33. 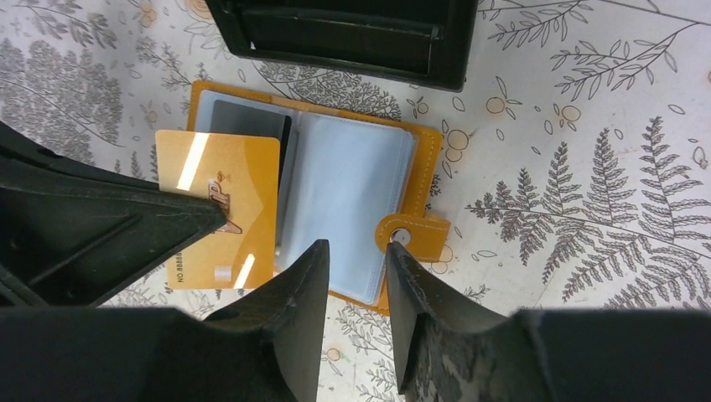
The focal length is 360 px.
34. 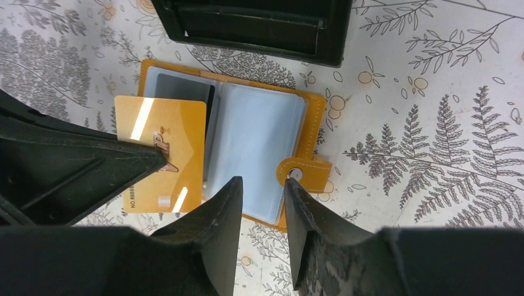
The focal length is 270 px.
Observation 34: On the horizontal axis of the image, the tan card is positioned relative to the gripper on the left.
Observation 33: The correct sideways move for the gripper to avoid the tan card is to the right.
